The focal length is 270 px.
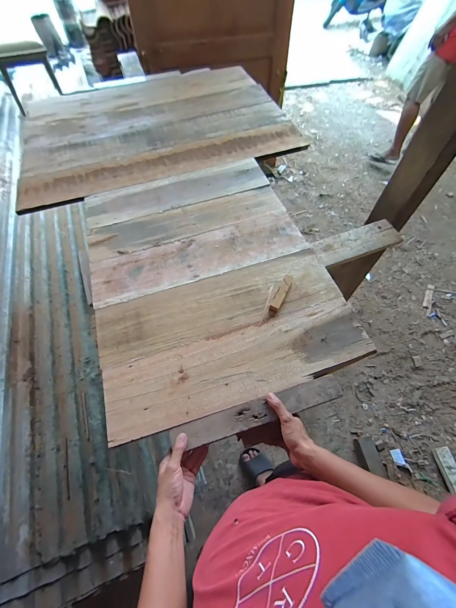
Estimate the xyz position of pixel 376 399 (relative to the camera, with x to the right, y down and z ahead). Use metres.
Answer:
(0.790, 0.506, 1.459)

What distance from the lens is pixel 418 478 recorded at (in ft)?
4.21

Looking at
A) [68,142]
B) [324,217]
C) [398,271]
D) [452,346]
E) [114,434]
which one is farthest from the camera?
[324,217]

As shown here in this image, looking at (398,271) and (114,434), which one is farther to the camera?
(398,271)

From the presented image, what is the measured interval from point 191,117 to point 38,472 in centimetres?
163.5

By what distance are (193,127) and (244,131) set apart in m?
0.23

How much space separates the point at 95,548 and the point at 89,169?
1406 millimetres

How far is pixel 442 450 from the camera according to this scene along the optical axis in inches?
51.49

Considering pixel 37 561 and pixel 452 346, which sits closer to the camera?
pixel 37 561

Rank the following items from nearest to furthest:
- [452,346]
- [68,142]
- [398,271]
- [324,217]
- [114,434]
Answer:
[114,434]
[68,142]
[452,346]
[398,271]
[324,217]

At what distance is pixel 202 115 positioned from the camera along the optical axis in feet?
4.18

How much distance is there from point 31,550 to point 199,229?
120.8 cm

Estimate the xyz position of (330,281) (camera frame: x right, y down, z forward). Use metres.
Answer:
(0.297, -0.064, 0.791)

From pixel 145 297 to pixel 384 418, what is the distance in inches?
53.74

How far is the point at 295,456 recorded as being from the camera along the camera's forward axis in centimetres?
56.7

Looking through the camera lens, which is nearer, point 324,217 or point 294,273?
point 294,273

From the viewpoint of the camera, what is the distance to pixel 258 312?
74.9cm

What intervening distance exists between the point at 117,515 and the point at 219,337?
861 mm

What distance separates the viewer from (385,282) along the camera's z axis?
5.824 feet

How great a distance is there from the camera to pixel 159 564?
442 millimetres

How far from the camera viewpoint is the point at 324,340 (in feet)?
2.29

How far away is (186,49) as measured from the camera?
1.82 metres

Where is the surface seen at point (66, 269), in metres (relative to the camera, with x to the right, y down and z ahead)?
(-0.994, -0.213, 1.688)
